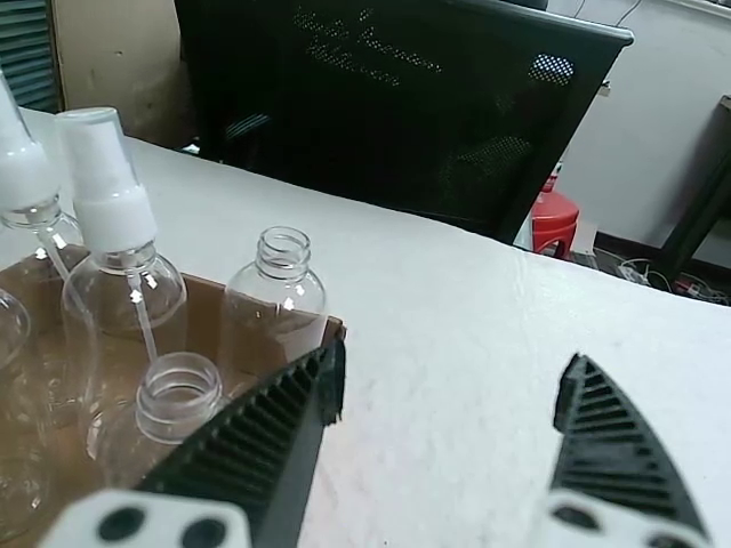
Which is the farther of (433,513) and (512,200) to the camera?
(512,200)

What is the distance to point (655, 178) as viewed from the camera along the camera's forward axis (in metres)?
1.99

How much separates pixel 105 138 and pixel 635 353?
1.176ft

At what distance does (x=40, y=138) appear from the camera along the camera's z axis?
17.08 inches

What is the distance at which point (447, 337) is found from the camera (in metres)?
0.34

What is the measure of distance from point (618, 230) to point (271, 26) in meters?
1.96

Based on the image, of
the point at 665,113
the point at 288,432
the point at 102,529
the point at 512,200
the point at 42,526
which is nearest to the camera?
the point at 102,529

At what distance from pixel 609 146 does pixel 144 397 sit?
6.937 ft

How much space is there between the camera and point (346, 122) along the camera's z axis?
1.878 feet

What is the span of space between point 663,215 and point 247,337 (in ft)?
7.32

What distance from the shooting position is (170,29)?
1280mm

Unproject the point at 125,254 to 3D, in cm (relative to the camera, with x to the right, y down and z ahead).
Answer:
(-8.1, -0.7, 16.7)

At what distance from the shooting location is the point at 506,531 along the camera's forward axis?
238 millimetres

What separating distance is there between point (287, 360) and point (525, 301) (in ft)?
0.81

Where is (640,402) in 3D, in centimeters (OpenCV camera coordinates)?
(16.9, 8.2, 33.1)

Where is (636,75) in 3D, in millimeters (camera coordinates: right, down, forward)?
(909, -695, 1807)

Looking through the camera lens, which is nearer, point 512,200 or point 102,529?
point 102,529

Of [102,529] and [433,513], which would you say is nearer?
[102,529]

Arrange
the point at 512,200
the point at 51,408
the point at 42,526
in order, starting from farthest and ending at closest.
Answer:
1. the point at 512,200
2. the point at 51,408
3. the point at 42,526

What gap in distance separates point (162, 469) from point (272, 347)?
0.11 m

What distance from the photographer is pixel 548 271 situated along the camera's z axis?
43.9cm

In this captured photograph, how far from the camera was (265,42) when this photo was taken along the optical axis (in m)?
0.53

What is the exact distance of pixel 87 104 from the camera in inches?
42.83
